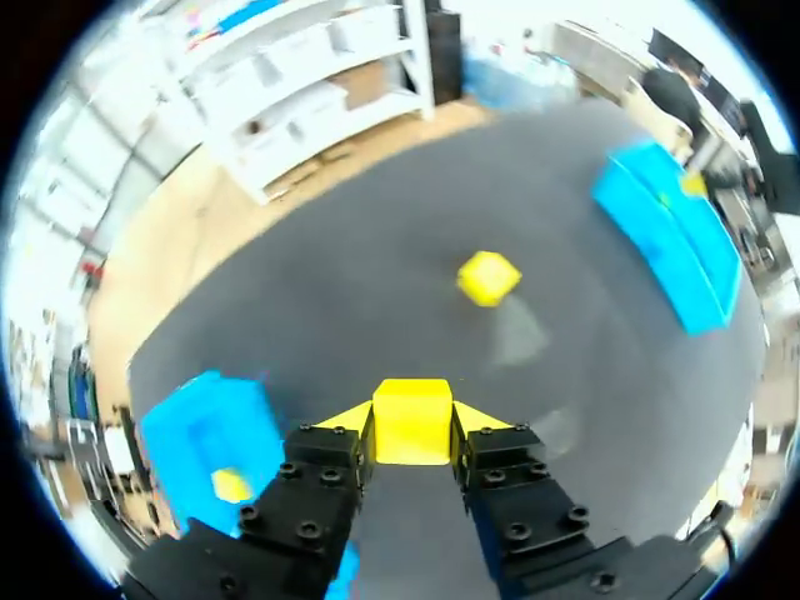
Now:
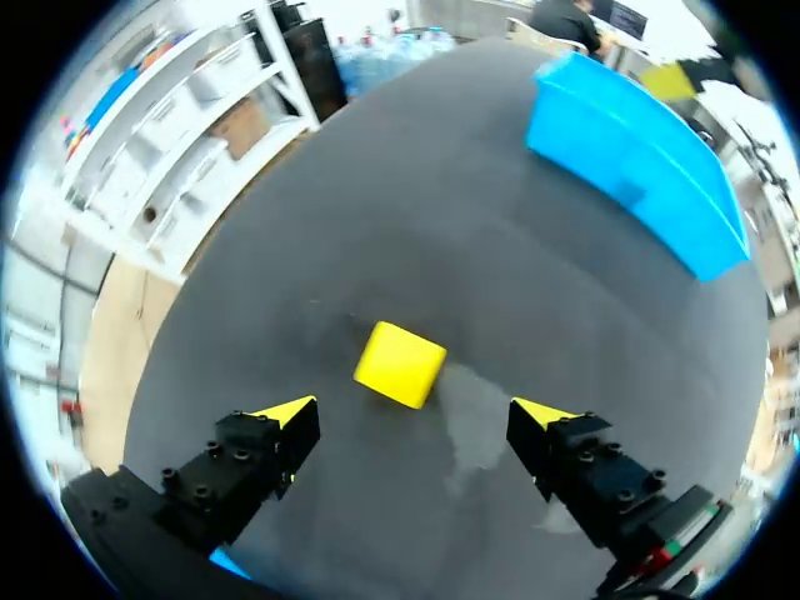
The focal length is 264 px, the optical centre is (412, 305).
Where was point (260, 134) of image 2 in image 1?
[377, 96]
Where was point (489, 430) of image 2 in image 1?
[517, 343]
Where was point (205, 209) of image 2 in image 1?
[306, 141]
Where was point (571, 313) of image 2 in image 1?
[584, 301]
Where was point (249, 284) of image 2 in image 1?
[395, 207]
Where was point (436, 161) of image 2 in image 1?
[535, 185]
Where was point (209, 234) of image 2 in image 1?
[303, 165]
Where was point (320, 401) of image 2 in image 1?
[424, 289]
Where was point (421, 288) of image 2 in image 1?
[505, 250]
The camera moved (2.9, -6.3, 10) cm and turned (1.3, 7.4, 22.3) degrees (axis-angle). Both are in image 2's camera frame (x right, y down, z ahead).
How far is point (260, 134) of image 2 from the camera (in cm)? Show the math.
In image 1: (377, 96)
Lens distortion: too large to triangulate
Depth by eye ~ 101.1 cm
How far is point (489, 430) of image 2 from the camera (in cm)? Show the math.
In image 1: (517, 343)
Lens distortion: too large to triangulate
Depth by eye ~ 13.0 cm
